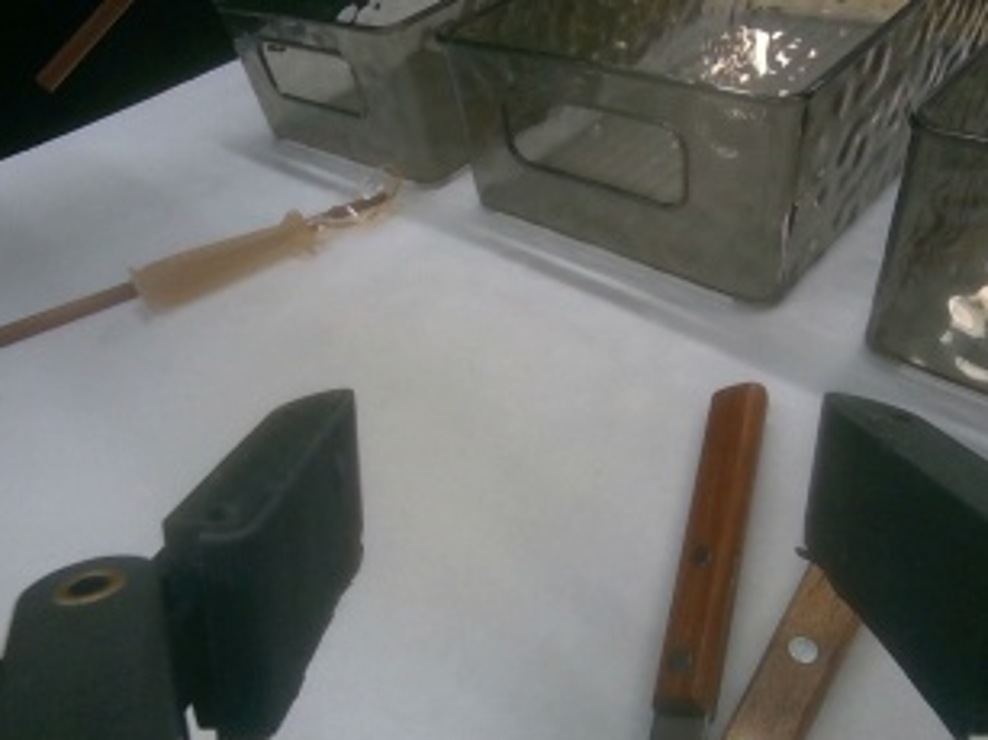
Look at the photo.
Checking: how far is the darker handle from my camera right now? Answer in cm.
~17.2 centimetres
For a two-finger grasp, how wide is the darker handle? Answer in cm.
~1.3 centimetres
